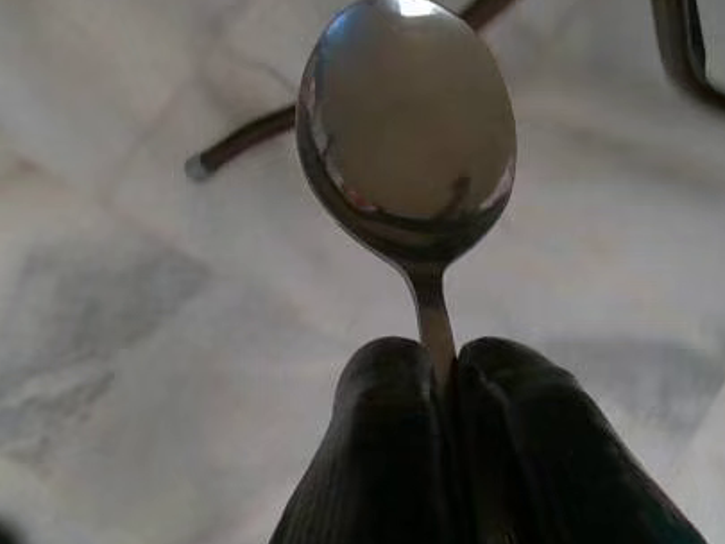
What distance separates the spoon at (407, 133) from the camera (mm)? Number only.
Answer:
117
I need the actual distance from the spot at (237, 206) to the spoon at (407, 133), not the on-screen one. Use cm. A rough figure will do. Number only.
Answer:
61
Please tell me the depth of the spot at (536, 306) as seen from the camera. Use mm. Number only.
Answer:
693
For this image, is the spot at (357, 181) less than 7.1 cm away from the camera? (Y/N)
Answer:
N
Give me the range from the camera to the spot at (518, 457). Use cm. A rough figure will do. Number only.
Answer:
7
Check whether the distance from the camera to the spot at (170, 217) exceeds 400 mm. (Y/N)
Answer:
Y
